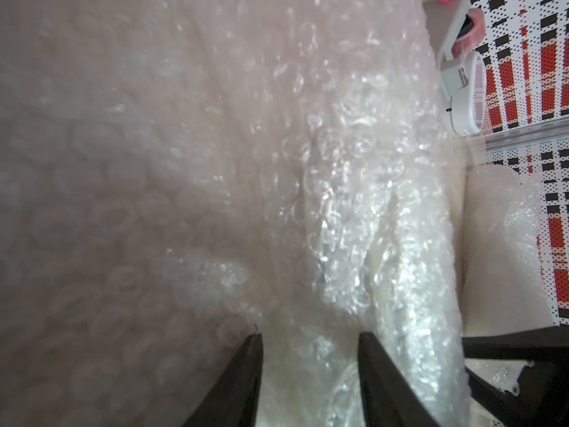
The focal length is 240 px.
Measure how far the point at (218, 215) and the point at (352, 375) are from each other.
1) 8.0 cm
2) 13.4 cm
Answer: 1
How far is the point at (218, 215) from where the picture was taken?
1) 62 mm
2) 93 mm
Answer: 2
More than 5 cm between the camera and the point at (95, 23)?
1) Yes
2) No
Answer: 1
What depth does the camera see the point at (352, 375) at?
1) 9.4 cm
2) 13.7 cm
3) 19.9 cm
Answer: 1
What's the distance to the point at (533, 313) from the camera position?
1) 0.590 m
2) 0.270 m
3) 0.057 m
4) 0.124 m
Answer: 2
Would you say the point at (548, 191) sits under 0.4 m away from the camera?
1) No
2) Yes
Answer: 1
